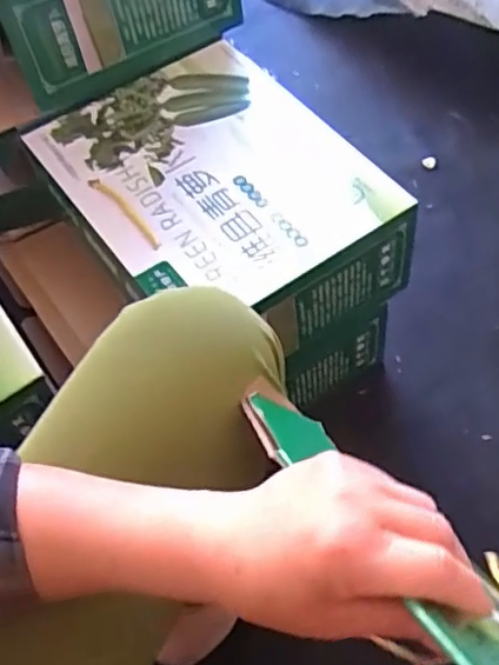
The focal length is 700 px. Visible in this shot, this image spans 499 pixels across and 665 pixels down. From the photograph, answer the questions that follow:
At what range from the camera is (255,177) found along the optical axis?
0.735 metres

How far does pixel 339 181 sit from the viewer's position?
2.385 ft

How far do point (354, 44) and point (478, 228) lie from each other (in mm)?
440

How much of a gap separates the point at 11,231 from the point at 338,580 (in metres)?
0.737

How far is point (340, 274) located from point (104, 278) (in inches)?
12.38

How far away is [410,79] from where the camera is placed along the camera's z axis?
117.0 cm

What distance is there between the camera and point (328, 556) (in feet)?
0.906

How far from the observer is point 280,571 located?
0.292 meters

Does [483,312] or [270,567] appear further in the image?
[483,312]

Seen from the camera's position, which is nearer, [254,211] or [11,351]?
[11,351]

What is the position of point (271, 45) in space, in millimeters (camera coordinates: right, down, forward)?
(44, -537, 1344)

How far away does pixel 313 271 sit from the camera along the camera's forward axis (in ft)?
2.178

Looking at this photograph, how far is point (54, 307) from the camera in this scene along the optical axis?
85.9cm

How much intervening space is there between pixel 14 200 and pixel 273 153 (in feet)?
1.076

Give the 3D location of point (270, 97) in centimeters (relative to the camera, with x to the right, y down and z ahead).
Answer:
(2.5, -26.5, 80.8)

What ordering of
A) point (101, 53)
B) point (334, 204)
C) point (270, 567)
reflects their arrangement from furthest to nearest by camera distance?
point (101, 53) > point (334, 204) > point (270, 567)

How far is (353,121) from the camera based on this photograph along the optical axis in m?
1.207

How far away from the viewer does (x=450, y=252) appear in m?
1.004

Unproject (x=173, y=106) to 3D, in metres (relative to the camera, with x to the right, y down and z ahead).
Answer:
(-0.084, -0.255, 0.815)

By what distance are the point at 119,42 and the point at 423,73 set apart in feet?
1.840

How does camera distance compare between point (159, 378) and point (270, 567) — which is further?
point (159, 378)

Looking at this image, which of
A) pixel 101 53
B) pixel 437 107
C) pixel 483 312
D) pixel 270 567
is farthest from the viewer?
pixel 437 107

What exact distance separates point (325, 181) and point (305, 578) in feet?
1.670
